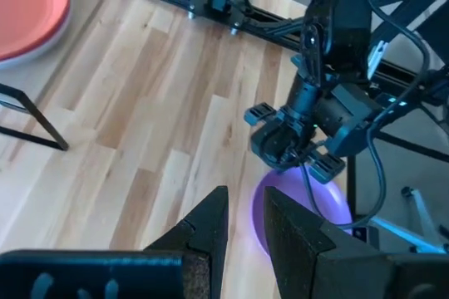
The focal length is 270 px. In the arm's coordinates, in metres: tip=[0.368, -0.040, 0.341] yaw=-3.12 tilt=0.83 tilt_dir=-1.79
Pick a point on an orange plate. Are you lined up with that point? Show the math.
Orange plate: pixel (3, 26)
Where the gripper would land if lowered vertically: (174, 260)
Offset right in the image: about -0.227 m
Offset up in the image: about 0.232 m
Image right, in the arm's axes = (cos(yaw), sin(yaw)) = (cos(-3.12), sin(-3.12)) = (-1.000, -0.022)
Image up, in the arm's axes = (-sin(yaw), cos(yaw)) = (0.022, -1.000)
Move = offset right * image right + offset up * image up = -0.227 * (-1.000, -0.022) + 0.232 * (0.022, -1.000) = (0.232, -0.227) m
Target = tip + move = (0.368, -0.040) + (0.232, -0.227) = (0.600, -0.267) m
Distance to move = sqrt(0.232^2 + (-0.227)^2) = 0.325 m
Lined up (within 0.02 m)? 0.325 >= 0.02, so no
